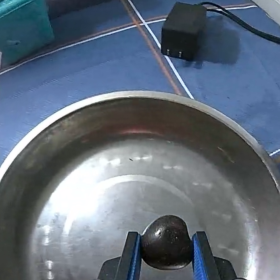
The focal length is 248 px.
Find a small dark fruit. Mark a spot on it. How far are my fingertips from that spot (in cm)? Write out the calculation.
Where the fingertips would meet: pixel (165, 244), depth ~ 12.9 cm
Small dark fruit: pixel (165, 247), depth ~ 10.8 cm
Ahead = object depth - fingertip depth = 10.8 - 12.9 = -2.1 cm
Right of the fingertips ~ 0.0 cm
Down from the fingertips ~ -0.4 cm
Distance = sqrt(ahead**2 + right**2 + down**2) = sqrt((-2.1)**2 + 0.0**2 + (-0.4)**2) = 2.1 cm
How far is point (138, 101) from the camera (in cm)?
19.1
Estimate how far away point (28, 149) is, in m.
0.176
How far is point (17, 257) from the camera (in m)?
0.165
